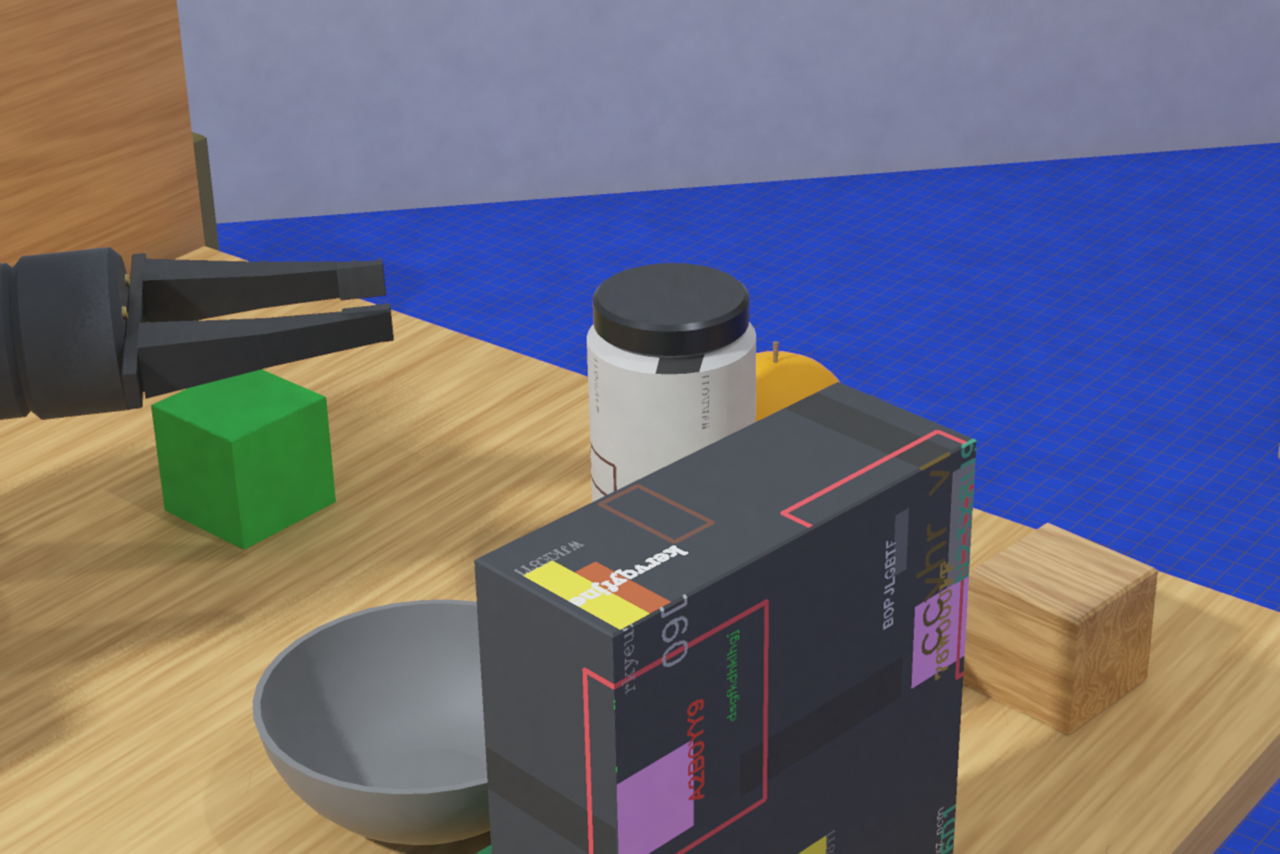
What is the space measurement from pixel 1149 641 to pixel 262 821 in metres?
0.368

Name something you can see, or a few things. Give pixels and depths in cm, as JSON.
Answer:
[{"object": "block", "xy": [1059, 627], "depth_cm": 92.6}]

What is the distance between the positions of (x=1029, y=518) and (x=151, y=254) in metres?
1.631

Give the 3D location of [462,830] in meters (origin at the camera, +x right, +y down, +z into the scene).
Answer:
(-0.065, 0.149, 0.860)

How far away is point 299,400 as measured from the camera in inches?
43.01

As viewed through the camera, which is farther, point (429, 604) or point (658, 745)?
point (429, 604)

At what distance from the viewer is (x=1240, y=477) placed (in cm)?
289.3

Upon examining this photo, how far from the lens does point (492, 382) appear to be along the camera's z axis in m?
1.233

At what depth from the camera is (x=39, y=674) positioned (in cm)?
99.8

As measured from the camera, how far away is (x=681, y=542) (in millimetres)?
699

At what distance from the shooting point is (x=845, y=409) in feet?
2.533

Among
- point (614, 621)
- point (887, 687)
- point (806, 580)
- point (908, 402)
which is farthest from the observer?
point (908, 402)

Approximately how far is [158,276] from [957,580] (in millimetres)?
364

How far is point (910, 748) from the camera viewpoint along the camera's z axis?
787 mm

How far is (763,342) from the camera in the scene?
3.252 metres

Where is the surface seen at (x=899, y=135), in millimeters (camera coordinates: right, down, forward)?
(419, -470, 3772)

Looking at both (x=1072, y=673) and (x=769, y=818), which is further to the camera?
(x=1072, y=673)

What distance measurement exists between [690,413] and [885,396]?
7.107 feet
